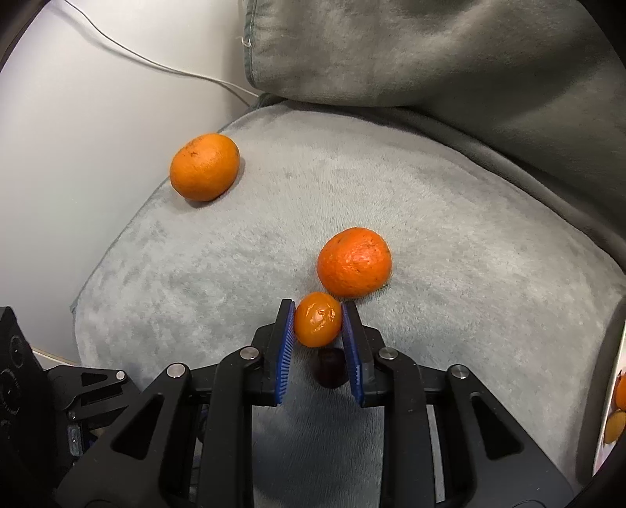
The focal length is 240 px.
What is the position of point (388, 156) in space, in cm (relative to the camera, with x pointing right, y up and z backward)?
(6.2, 7.5, -18.5)

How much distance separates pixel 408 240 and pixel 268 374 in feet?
0.38

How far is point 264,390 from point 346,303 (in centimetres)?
6.7

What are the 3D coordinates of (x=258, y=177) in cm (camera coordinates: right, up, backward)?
(-5.2, 6.4, -21.2)

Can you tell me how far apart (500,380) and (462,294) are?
59 millimetres

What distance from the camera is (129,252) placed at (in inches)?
8.26

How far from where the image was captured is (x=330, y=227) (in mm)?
165

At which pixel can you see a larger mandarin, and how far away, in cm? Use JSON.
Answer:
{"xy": [204, 167], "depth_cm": 18.4}

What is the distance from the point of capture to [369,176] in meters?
0.18

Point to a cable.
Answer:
(171,69)

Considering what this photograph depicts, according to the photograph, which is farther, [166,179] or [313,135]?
[166,179]

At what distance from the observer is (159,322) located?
15.6 cm

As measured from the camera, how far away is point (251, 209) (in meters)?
0.19

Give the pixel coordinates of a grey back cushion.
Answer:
(430, 51)

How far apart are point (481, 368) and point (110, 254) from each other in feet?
1.23

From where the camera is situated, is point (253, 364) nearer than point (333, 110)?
Yes

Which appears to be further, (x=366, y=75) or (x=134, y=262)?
(x=134, y=262)

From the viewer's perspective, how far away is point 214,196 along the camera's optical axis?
8.17 inches

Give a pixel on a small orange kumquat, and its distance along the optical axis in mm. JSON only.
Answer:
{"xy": [318, 319], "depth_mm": 118}

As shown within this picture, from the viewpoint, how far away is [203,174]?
0.609ft

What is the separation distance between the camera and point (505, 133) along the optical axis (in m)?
0.13
